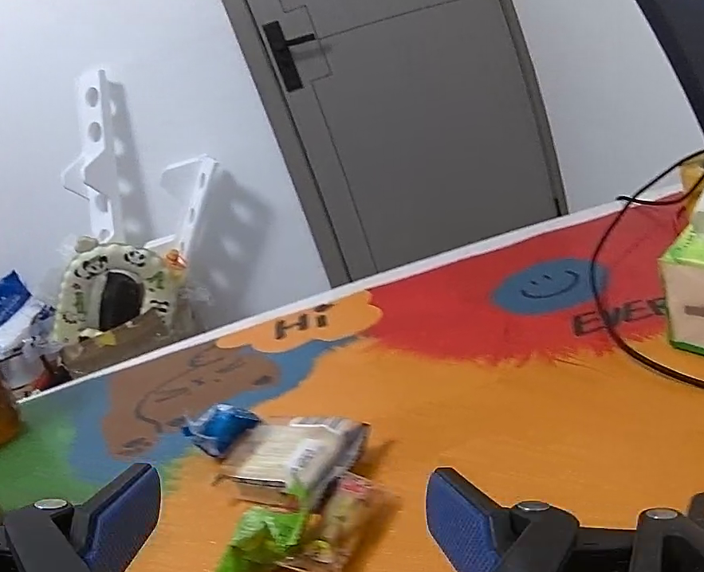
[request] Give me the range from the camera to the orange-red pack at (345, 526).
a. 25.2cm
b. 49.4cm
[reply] a
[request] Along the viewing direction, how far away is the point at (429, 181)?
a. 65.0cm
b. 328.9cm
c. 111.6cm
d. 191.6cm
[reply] d
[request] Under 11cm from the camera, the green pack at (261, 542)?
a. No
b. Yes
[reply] a
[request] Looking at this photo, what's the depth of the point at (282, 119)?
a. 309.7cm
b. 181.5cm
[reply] b
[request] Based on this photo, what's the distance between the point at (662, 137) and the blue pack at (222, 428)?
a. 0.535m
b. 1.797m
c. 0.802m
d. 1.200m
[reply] d
